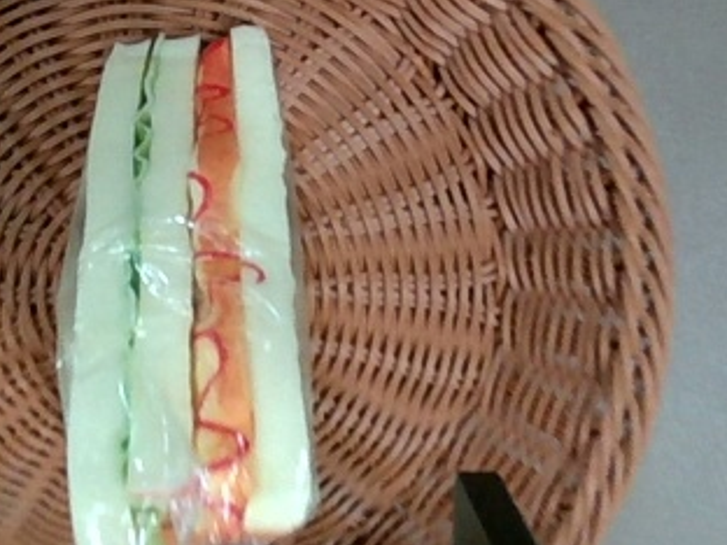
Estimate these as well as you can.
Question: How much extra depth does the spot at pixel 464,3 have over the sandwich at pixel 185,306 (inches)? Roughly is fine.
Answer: 2

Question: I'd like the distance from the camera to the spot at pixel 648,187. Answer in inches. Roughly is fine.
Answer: 10

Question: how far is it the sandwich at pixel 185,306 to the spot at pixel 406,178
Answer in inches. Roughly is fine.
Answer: 4

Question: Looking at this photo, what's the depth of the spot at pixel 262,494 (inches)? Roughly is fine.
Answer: 7

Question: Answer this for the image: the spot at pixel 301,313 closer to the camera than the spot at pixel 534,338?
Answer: Yes.

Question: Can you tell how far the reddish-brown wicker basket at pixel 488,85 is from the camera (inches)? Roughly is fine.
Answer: 10

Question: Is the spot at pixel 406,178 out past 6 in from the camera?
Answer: Yes.

